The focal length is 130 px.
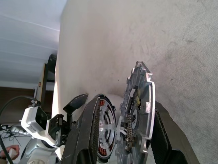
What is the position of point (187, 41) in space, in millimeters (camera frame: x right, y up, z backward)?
(78, 39, -128)

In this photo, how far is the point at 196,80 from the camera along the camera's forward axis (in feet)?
0.378

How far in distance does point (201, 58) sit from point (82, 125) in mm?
113

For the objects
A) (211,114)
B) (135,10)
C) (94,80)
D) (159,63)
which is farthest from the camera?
(94,80)

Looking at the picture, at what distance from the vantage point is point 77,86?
1.237 ft

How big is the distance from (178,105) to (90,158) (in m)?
0.099

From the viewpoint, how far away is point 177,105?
0.412ft

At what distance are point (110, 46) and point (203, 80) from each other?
0.557 ft

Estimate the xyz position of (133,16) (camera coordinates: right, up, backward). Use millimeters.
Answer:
(40, 99, -205)

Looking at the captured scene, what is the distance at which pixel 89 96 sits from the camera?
11.79 inches

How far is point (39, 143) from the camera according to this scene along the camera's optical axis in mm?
288

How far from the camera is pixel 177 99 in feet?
0.417

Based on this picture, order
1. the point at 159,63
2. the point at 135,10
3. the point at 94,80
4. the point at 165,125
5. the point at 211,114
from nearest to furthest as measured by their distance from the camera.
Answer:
the point at 165,125, the point at 211,114, the point at 159,63, the point at 135,10, the point at 94,80

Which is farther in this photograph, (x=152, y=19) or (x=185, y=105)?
(x=152, y=19)

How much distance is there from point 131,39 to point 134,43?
0.012 metres

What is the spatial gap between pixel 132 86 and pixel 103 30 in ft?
0.686

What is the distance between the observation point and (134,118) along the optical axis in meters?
0.092

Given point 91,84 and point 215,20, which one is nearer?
point 215,20

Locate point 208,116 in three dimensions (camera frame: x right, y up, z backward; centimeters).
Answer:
(7.9, -2.7, -10.3)

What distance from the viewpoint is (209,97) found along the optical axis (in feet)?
0.345

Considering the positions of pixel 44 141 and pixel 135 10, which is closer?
pixel 135 10

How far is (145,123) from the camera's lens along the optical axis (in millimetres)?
70

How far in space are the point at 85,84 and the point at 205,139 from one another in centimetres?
26.1
